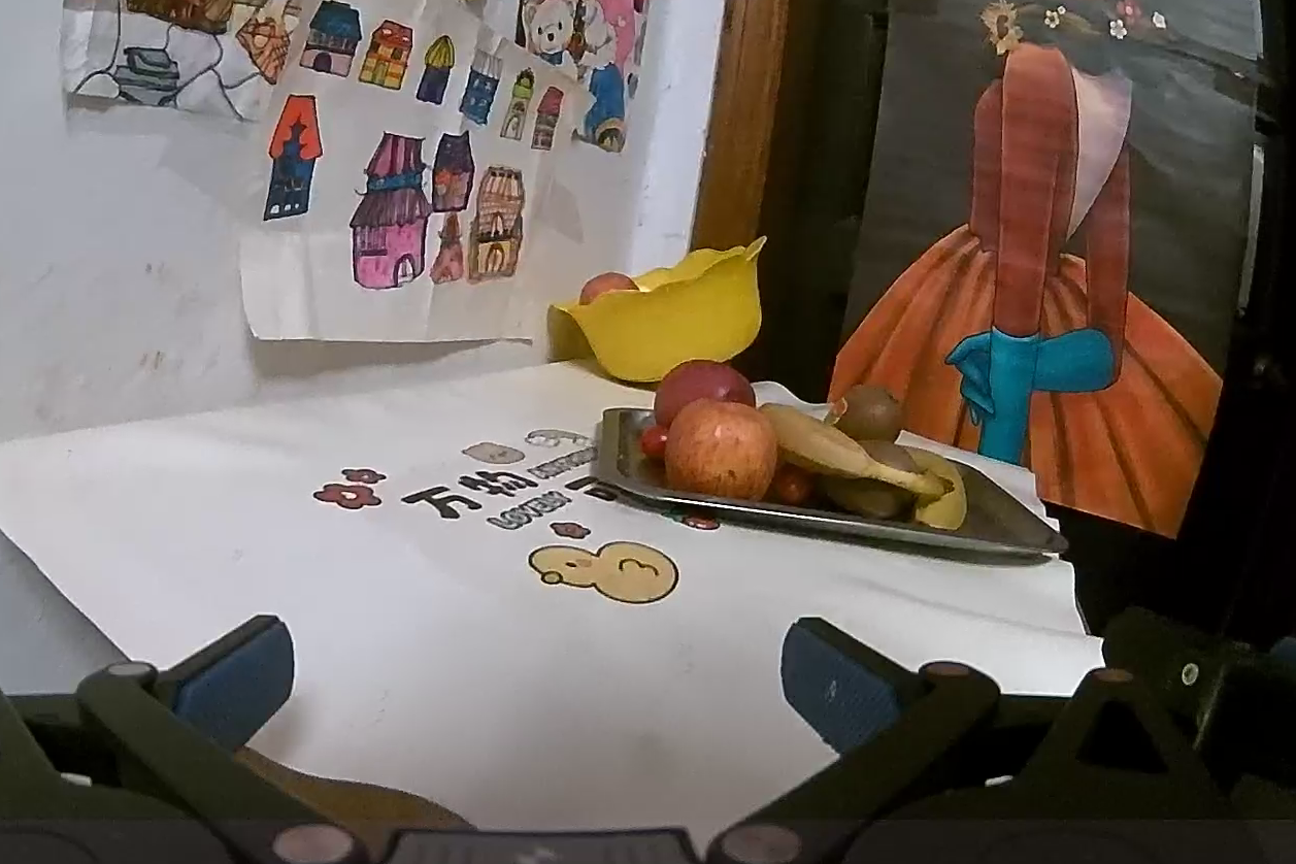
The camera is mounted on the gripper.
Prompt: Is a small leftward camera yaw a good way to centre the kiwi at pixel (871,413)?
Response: no

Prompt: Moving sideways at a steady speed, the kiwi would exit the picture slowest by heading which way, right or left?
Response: left

